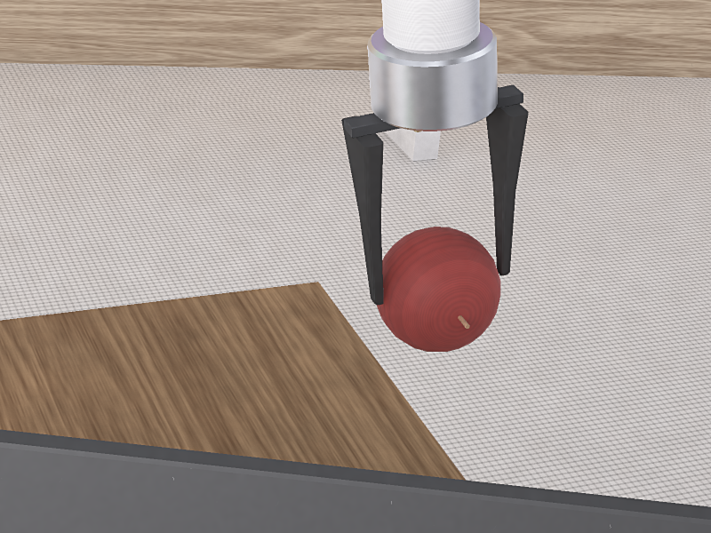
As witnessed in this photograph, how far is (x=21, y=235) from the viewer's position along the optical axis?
3107mm

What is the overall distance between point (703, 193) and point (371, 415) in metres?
2.329

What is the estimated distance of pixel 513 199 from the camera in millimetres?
875

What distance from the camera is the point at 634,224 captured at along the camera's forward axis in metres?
3.373

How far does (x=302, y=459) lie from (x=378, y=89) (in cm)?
52.1

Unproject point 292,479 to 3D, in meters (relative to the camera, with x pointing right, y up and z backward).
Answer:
(-0.017, -0.058, -0.449)

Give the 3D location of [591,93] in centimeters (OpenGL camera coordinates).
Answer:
(57.1, 41.8, -398.5)

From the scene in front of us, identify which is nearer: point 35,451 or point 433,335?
point 35,451

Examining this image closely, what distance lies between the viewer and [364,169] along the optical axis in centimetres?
82.8

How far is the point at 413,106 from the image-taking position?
2.650ft

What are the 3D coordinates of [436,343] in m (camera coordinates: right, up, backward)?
(0.044, -0.041, -0.884)

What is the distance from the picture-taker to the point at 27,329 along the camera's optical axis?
55.69 inches

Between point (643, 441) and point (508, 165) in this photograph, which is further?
point (643, 441)

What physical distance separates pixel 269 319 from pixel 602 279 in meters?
1.774

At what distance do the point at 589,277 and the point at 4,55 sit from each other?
60.04 inches

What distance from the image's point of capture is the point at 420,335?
88.0 centimetres

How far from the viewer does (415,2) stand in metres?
0.789

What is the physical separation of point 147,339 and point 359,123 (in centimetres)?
63.0

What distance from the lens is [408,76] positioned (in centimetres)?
80.1

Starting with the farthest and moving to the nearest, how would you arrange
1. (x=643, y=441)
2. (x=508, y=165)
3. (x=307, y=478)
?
1. (x=643, y=441)
2. (x=508, y=165)
3. (x=307, y=478)

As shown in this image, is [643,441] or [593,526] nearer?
[593,526]

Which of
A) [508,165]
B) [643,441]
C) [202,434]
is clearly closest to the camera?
[508,165]

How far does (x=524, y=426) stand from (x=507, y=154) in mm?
1864
